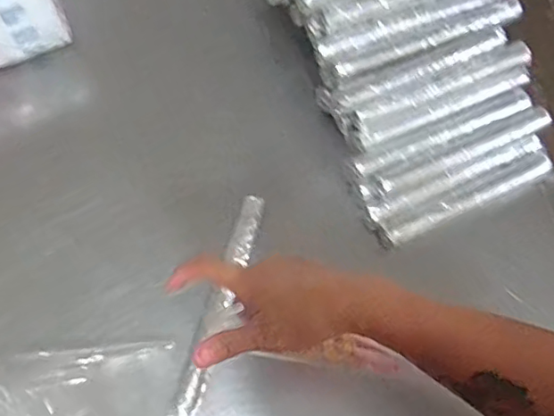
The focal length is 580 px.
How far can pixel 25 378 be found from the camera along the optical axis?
1.654 feet

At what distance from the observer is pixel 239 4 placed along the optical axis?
0.739 metres

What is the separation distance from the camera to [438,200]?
0.622 meters

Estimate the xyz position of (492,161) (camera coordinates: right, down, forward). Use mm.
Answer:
(245, -53, 656)

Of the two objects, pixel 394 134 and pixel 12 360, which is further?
pixel 394 134

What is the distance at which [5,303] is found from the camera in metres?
0.607

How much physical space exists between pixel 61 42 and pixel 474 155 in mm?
498

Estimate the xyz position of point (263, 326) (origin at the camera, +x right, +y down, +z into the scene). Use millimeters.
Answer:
(-10, 86, 419)

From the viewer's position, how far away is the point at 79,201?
2.207ft

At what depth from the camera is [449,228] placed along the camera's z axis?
61.5 centimetres

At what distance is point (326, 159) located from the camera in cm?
66.3

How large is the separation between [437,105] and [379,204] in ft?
0.427

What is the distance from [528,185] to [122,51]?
0.522m

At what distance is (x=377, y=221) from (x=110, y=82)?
14.85 inches

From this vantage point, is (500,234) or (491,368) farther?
(500,234)

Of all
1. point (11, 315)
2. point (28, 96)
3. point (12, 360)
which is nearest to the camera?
point (12, 360)

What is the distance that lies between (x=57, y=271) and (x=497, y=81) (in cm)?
53.7

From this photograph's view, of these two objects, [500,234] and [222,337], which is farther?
[500,234]

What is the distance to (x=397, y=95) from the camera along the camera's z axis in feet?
2.031

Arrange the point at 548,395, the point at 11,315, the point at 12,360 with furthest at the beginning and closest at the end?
the point at 11,315, the point at 12,360, the point at 548,395

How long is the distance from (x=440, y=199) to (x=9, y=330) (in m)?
0.473

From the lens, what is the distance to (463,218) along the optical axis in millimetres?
623

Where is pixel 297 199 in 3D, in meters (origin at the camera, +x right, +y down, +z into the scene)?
(0.023, -0.009, 0.653)
